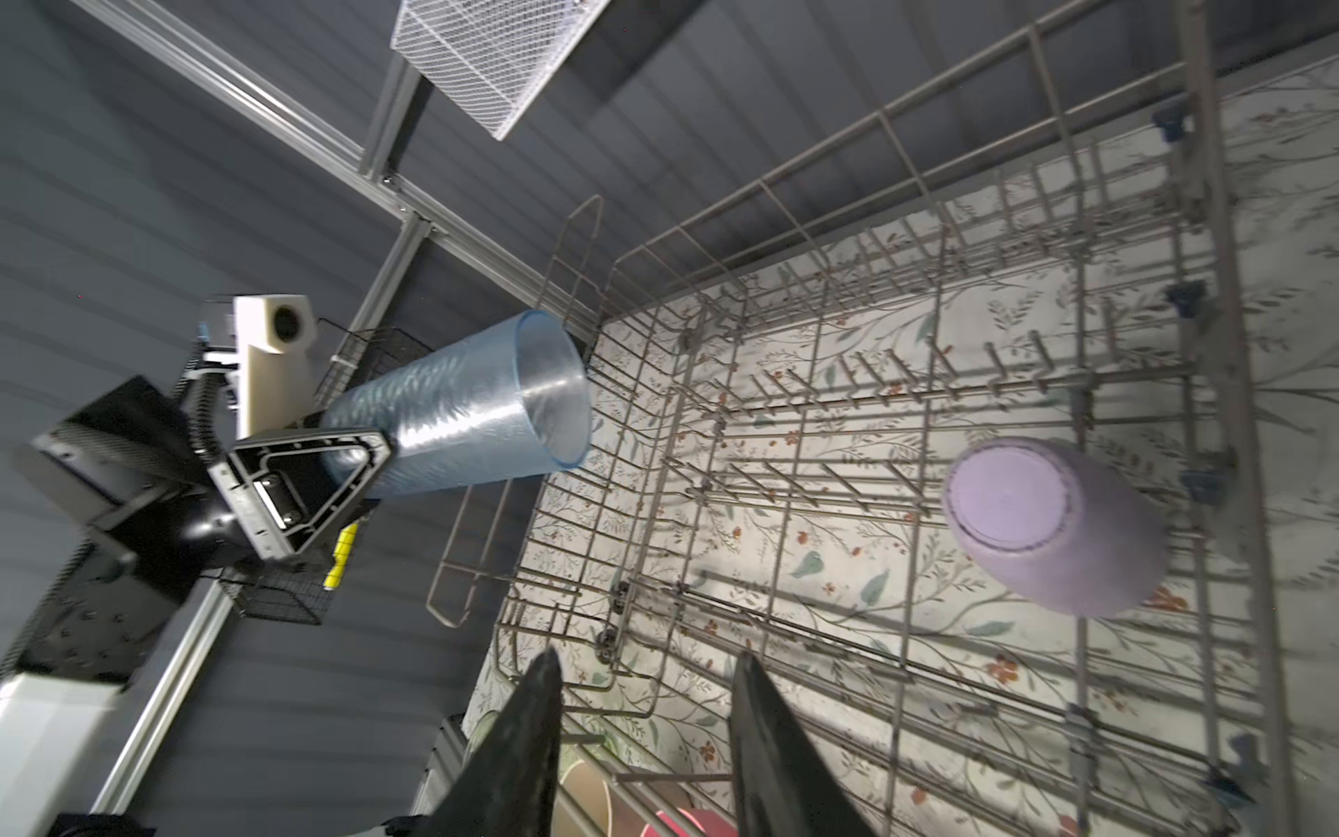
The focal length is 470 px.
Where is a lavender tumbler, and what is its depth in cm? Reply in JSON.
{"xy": [1057, 527], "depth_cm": 18.6}
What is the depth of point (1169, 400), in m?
0.285
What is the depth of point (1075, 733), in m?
0.233
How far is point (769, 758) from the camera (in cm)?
7.0
